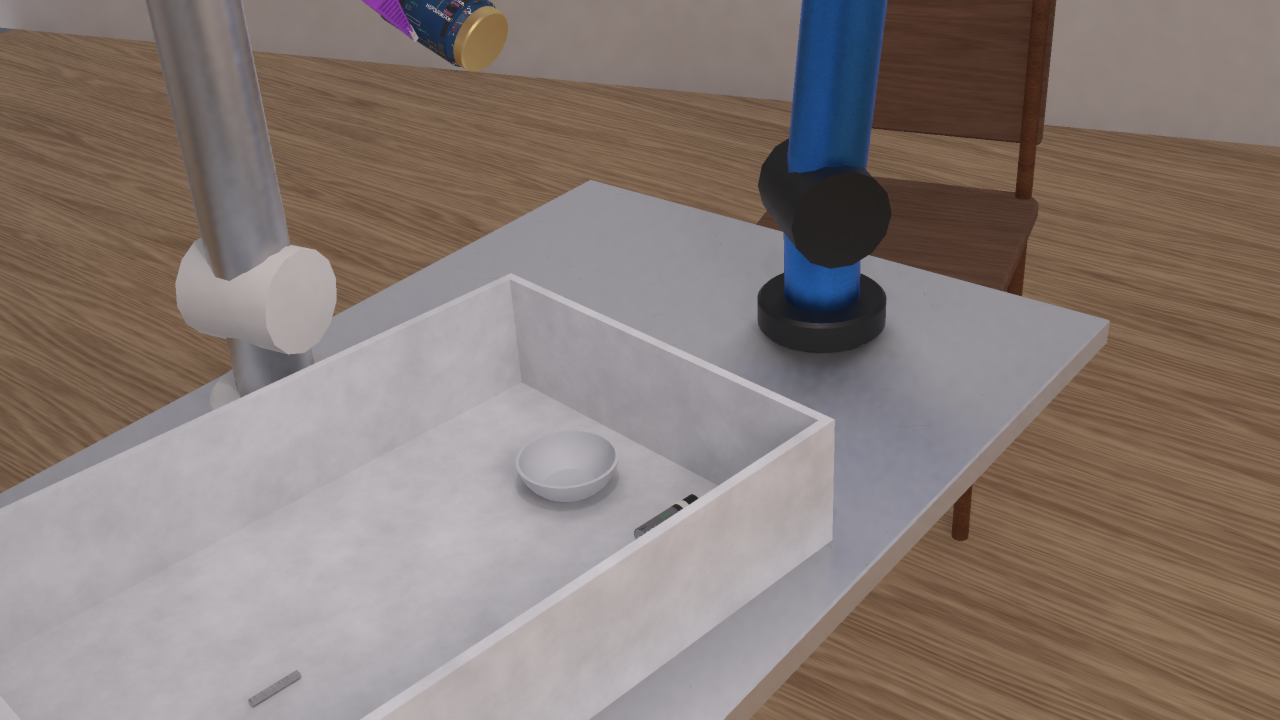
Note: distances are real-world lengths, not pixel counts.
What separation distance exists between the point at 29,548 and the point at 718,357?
673mm

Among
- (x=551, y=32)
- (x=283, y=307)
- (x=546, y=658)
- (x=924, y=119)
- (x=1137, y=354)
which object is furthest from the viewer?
(x=551, y=32)

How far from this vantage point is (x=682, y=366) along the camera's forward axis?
47.10 inches

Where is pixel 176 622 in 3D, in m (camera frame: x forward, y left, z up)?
(1.107, 0.371, -0.210)

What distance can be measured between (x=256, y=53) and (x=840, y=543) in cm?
419.5

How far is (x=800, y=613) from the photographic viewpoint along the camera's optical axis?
1.08 m

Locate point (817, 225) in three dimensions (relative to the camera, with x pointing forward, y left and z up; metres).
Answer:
(1.352, -0.173, 0.131)

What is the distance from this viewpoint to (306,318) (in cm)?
129.6

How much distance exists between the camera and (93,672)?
1062 mm

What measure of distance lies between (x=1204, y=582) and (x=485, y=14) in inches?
58.51

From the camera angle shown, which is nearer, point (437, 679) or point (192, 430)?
point (437, 679)

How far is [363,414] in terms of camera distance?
49.80 inches

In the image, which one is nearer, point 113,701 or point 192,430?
point 113,701

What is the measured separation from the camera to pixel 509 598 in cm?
111.0

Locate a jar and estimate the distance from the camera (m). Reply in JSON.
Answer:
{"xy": [458, 30], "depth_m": 1.437}

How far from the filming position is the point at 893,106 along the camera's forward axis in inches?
94.93

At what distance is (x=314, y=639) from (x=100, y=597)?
19.5 centimetres

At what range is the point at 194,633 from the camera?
43.10 inches
